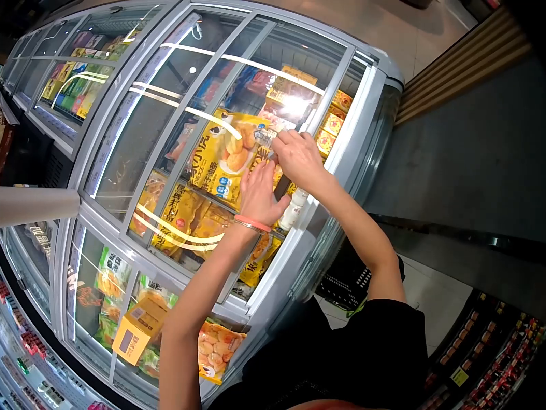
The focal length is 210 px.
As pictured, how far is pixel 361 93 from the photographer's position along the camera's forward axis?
45.5 cm

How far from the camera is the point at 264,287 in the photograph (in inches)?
18.55

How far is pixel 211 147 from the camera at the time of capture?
2.298 feet

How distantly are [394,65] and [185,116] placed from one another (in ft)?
2.696

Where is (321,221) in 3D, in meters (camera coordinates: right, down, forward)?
(0.104, 0.036, 0.445)

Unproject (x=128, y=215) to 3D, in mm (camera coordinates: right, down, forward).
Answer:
(-359, 27, 436)

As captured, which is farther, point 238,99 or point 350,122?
point 238,99

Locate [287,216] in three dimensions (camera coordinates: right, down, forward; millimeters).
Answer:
(54, 40, 759)

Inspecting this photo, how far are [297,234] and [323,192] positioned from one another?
14.3 centimetres

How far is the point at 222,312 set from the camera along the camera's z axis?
1.459 ft

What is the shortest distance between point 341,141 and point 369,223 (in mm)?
211

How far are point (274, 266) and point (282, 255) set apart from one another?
33 mm

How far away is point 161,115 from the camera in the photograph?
0.660 metres

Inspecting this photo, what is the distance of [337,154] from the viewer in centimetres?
45.2

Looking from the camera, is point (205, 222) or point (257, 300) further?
point (205, 222)

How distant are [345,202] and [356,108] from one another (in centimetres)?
26.8

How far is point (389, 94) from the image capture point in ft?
2.000

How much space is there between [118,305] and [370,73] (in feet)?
4.064

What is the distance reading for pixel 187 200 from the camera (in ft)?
2.455

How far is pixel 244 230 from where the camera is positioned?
345 millimetres
